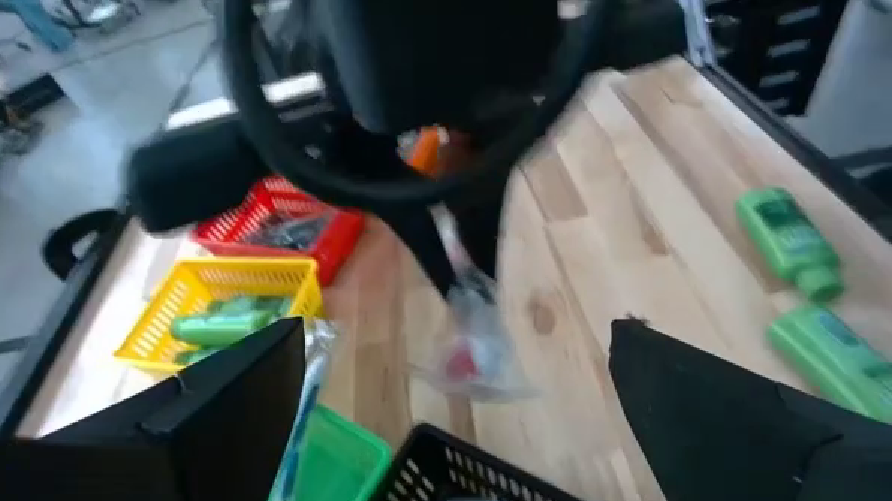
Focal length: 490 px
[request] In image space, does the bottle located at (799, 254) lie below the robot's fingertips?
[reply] No.
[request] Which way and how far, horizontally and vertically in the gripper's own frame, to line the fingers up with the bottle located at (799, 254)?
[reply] Right 25.9 cm, down 5.3 cm.
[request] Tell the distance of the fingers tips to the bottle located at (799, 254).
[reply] Approximately 34.6 cm.
